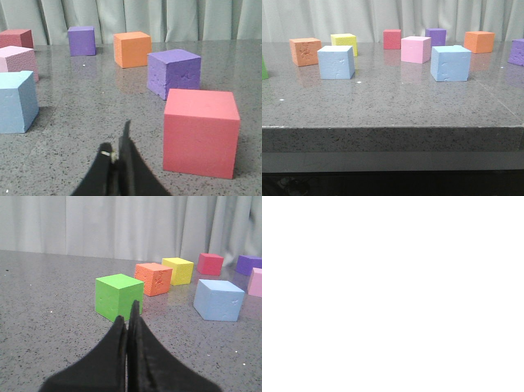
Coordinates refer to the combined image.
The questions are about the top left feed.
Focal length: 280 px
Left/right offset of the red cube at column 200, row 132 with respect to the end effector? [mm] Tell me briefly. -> 71 millimetres right, approximately.
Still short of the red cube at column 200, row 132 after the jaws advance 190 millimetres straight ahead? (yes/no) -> no
